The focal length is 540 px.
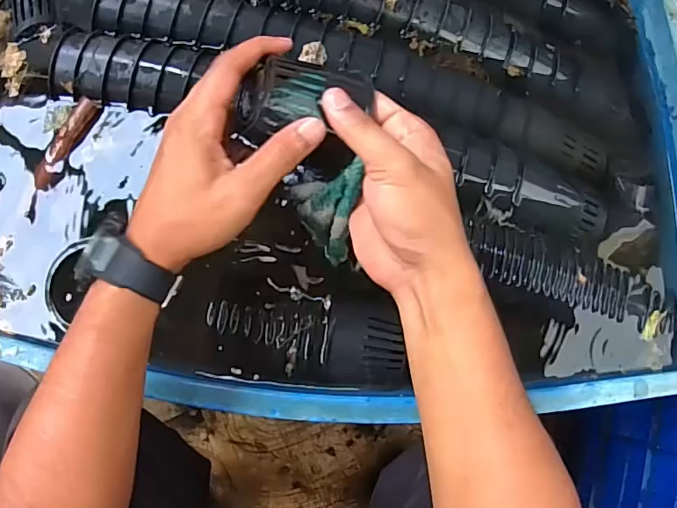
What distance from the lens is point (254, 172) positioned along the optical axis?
1.007ft

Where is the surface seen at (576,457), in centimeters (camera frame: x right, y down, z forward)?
(39.4, 31.0, 76.5)

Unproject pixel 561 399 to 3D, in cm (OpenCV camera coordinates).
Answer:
(19.4, 11.7, 42.3)

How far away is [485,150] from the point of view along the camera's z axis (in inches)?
18.77

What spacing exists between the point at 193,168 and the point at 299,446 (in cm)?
62.9

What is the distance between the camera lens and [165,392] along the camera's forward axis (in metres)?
0.393

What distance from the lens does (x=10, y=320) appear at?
1.323 feet

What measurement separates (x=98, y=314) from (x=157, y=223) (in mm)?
64

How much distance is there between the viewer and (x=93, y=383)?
0.919 ft

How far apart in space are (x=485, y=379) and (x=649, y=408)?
462 millimetres

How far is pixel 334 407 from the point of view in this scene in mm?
408

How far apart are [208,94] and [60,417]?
209mm

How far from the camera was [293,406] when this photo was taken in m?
0.401

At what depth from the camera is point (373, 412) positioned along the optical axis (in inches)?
16.16

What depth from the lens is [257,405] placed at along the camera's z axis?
0.400 m

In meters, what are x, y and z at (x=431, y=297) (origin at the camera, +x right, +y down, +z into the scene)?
(0.055, 0.025, 0.312)

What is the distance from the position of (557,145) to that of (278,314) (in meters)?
0.324
